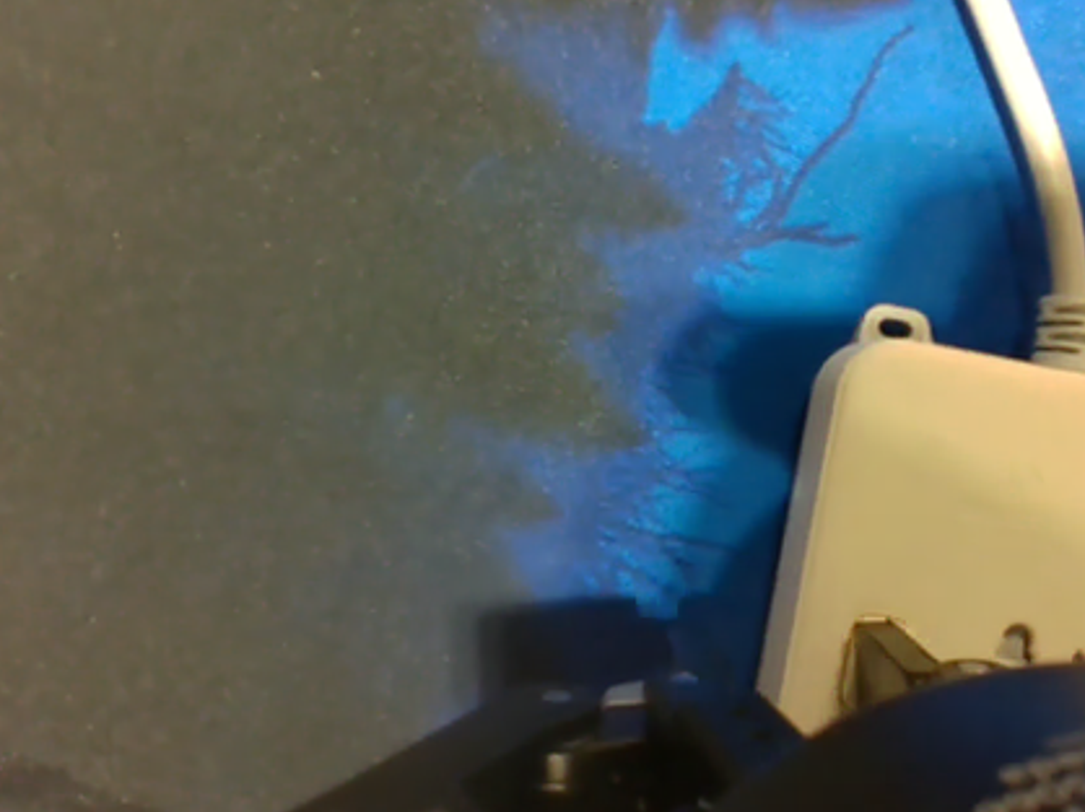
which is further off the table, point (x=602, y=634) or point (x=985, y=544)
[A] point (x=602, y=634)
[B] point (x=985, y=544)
[B] point (x=985, y=544)

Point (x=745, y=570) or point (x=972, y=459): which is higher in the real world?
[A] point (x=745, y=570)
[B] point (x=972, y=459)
[B] point (x=972, y=459)

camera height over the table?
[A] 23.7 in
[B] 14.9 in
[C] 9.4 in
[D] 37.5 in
[C] 9.4 in

